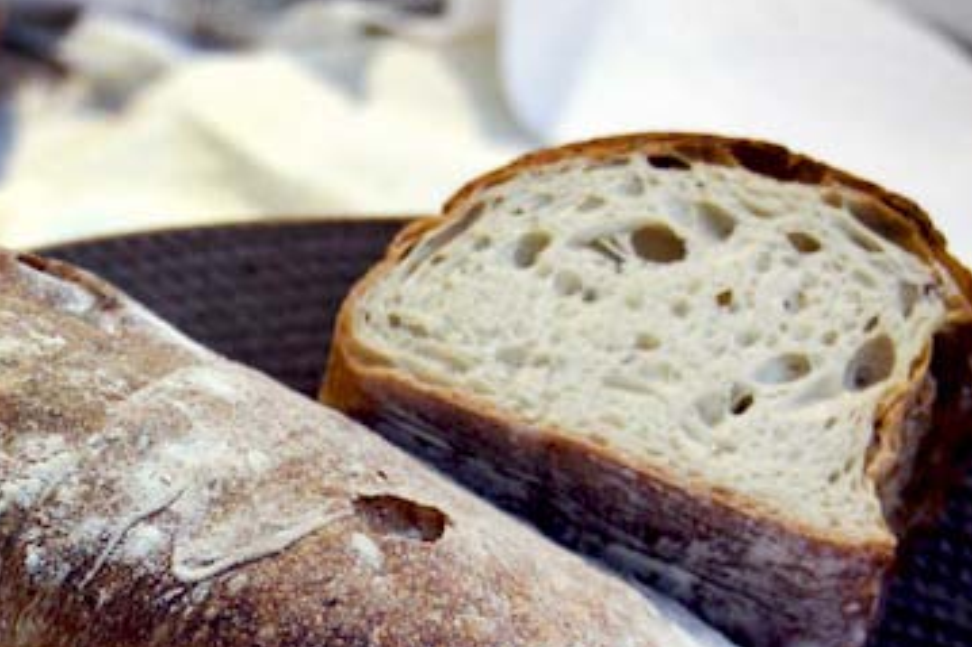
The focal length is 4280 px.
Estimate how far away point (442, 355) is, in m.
0.791
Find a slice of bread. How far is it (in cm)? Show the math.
Pixel: (689, 372)
Edge pixels: (374, 269), (954, 469)
Apparent span = √((954 - 374)² + (469 - 269)²) = 614 px
True span ≈ 11.3 cm
Depth = focal length · true span / apparent span = 4280 · 11.3 / 614 = 78.8 cm
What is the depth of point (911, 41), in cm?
119.9
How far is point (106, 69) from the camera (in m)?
1.241
